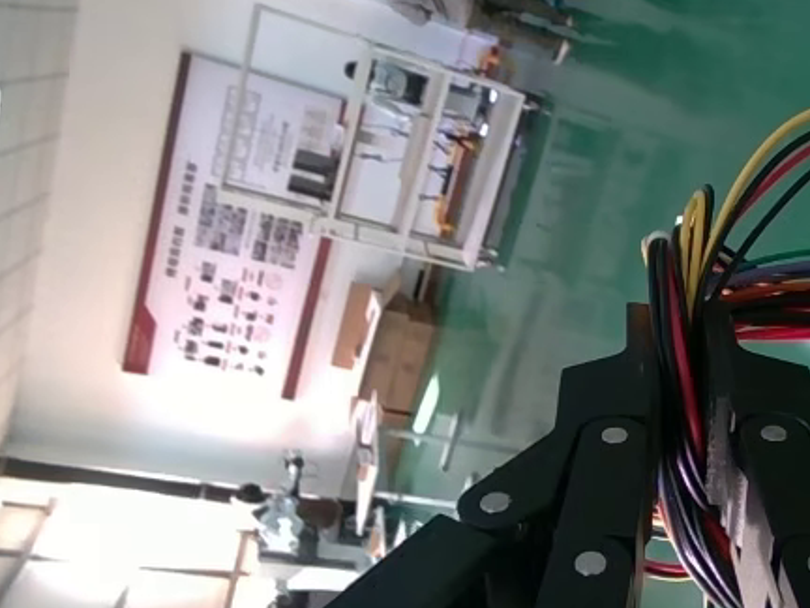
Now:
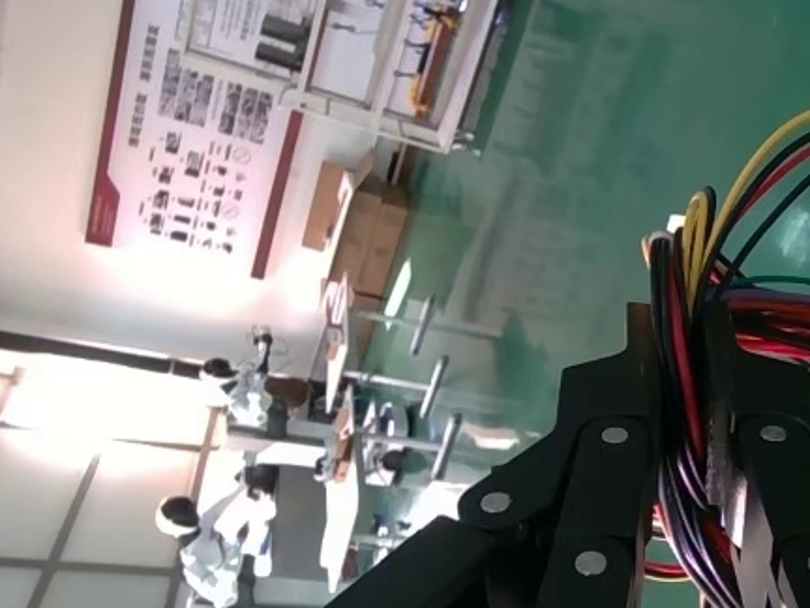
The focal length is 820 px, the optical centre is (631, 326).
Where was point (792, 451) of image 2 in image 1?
on the gripper
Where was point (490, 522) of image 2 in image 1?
on the gripper
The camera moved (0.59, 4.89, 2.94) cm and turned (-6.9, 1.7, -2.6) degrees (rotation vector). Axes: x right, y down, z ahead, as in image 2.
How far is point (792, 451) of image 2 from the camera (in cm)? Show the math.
Same point in image 1: it moves with the camera, so can't triangulate
Estimated depth ≈ 12.0 cm
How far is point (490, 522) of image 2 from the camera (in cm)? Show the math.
Same point in image 1: it moves with the camera, so can't triangulate
Estimated depth ≈ 10.5 cm
